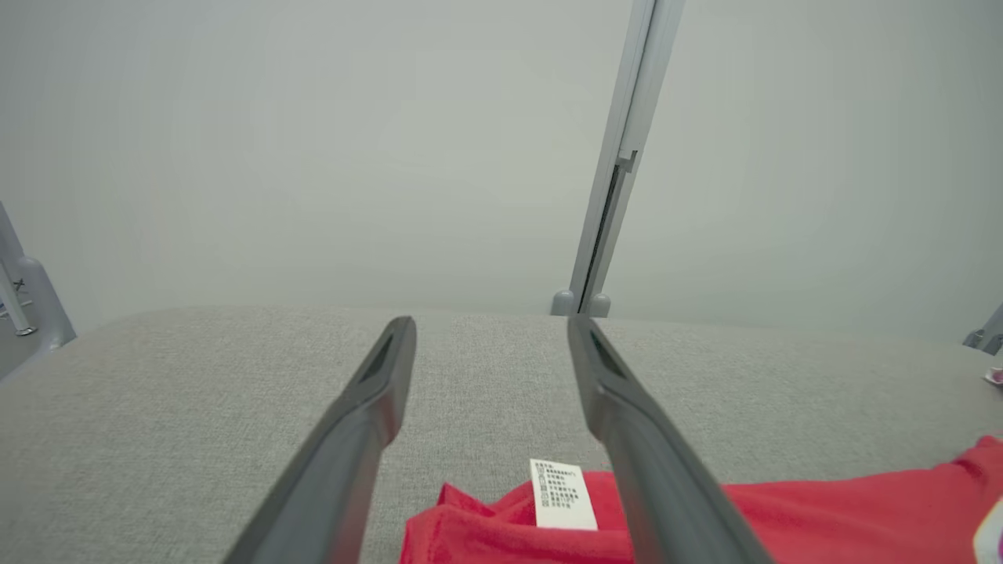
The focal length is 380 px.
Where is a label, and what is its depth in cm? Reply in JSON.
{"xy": [560, 494], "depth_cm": 17.0}
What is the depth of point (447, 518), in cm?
15.5
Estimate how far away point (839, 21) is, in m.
0.549
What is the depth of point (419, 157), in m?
0.610
